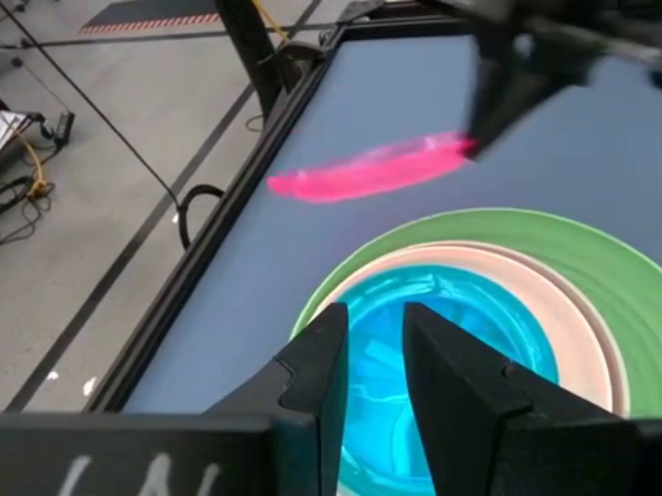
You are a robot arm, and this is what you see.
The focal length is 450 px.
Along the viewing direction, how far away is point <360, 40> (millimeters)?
roughly 661 millimeters
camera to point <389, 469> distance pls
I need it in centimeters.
roughly 25.2 centimeters
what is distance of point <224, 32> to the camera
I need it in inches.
roughly 121.6 inches
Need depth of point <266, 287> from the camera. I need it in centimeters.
roughly 41.4 centimeters
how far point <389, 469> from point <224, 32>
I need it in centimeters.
roughly 335.5 centimeters
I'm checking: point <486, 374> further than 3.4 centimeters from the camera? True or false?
true
